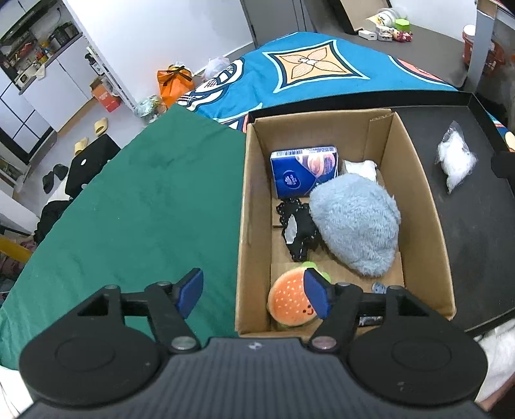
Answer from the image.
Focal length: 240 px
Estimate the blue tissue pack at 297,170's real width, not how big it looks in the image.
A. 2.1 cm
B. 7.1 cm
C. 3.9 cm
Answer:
B
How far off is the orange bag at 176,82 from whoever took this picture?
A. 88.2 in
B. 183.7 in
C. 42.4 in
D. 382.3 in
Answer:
C
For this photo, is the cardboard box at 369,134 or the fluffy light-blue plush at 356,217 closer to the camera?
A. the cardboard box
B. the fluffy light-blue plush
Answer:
B
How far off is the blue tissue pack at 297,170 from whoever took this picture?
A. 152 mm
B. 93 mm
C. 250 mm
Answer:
C
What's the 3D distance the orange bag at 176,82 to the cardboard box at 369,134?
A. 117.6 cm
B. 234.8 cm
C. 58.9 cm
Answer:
A
